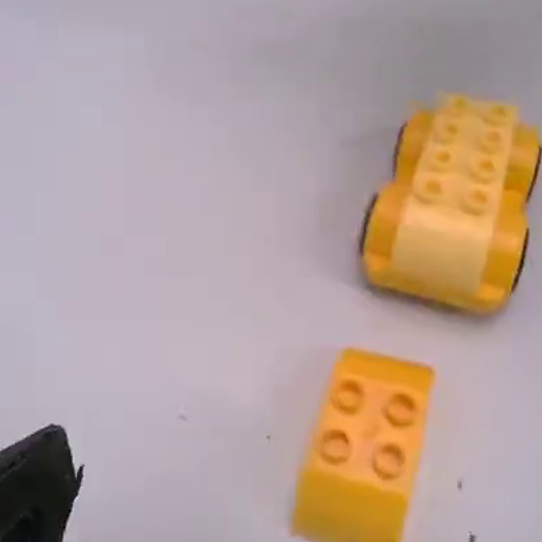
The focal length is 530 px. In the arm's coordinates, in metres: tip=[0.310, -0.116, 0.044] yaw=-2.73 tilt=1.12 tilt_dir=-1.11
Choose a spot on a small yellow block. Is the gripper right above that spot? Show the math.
Small yellow block: pixel (364, 452)
Going straight down, the gripper lands at: (355, 528)
Offset right in the image ≈ 0.004 m
Offset up in the image ≈ 0.018 m
Image right, in the arm's axes = (cos(yaw), sin(yaw)) = (cos(-2.73), sin(-2.73)) = (-0.916, -0.400)
Image up, in the arm's axes = (-sin(yaw), cos(yaw)) = (0.400, -0.916)
Move = offset right · image right + offset up · image up = 0.004 · (-0.916, -0.400) + 0.018 · (0.400, -0.916) = (0.004, -0.018) m
New position = tip + move = (0.310, -0.116) + (0.004, -0.018) = (0.314, -0.134) m
Distance to move = √(0.004² + (-0.018)²) = 0.018 m
Lined up (within 0.02 m)? 0.018 < 0.02, so yes
